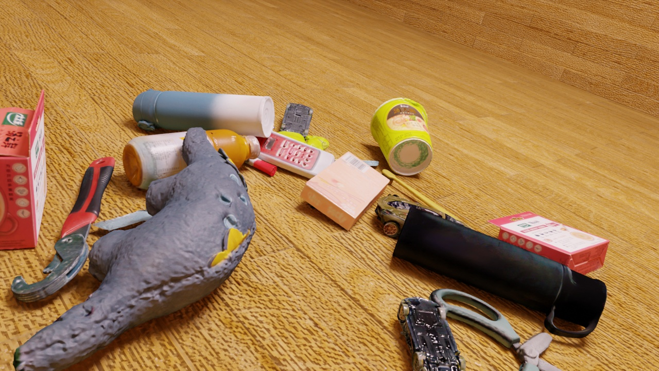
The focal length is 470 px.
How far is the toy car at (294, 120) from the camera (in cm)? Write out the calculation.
Opposite edges: (301, 104), (291, 137)
Actual size across the view ~ 6.6 cm
Size in pixels = sqrt((301 - 291)**2 + (137 - 104)**2) = 34 px
Depth = focal length * actual size / size in pixels = 470 * 6.6 / 34 = 91.2 cm
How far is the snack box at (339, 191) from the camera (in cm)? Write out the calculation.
Opposite edges: (315, 175), (366, 211)
Actual size across the view ~ 9.2 cm
Size in pixels = sqrt((366 - 315)**2 + (211 - 175)**2) = 62 px
Depth = focal length * actual size / size in pixels = 470 * 9.2 / 62 = 69.7 cm
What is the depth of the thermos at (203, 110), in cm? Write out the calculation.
Opposite edges: (132, 107), (274, 117)
Actual size across the view ~ 22.4 cm
Size in pixels = sqrt((274 - 132)**2 + (117 - 107)**2) = 142 px
Depth = focal length * actual size / size in pixels = 470 * 22.4 / 142 = 74.1 cm
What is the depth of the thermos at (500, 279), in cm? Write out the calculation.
Opposite edges: (401, 232), (599, 317)
Actual size across the view ~ 26.1 cm
Size in pixels = sqrt((599 - 401)**2 + (317 - 232)**2) = 215 px
Depth = focal length * actual size / size in pixels = 470 * 26.1 / 215 = 57.1 cm
